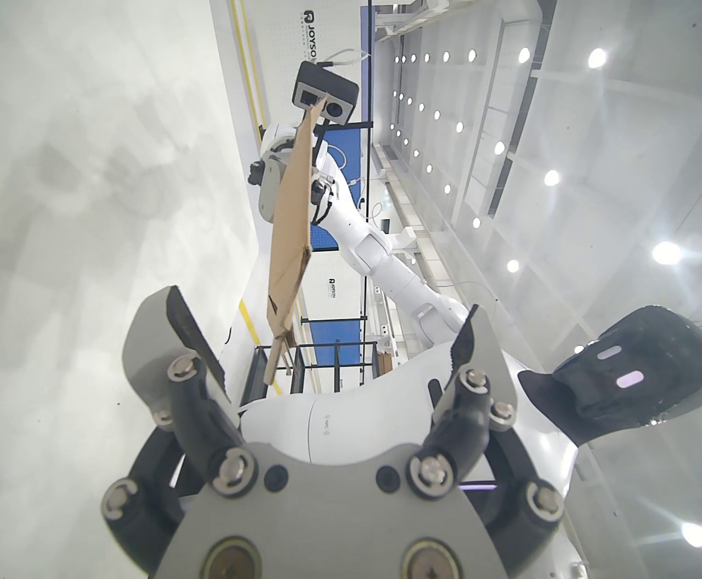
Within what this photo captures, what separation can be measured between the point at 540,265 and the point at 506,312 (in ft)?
3.26

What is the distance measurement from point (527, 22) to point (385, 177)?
3774mm

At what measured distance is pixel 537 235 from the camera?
143.56 inches

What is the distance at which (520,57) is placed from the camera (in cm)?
342.8

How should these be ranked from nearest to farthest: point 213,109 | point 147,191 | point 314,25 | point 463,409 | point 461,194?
1. point 463,409
2. point 147,191
3. point 213,109
4. point 314,25
5. point 461,194

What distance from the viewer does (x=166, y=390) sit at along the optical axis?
0.246ft

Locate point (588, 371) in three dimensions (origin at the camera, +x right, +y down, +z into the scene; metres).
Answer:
(0.435, 0.133, 0.425)

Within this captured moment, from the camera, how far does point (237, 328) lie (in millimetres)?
2026

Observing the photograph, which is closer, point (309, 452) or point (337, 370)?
point (309, 452)

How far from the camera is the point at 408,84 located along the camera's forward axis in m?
6.00

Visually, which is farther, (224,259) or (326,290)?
(326,290)

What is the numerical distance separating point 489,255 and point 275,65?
4.26m

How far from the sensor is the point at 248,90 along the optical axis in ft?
8.01

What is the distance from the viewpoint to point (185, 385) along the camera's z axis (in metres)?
0.07

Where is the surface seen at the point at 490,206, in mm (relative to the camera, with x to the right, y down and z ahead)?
(2745, -1556, 4574)

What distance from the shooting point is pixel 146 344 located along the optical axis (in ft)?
0.27

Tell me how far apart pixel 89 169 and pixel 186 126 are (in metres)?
0.22

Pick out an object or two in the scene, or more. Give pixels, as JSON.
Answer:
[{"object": "carton", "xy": [288, 231]}]
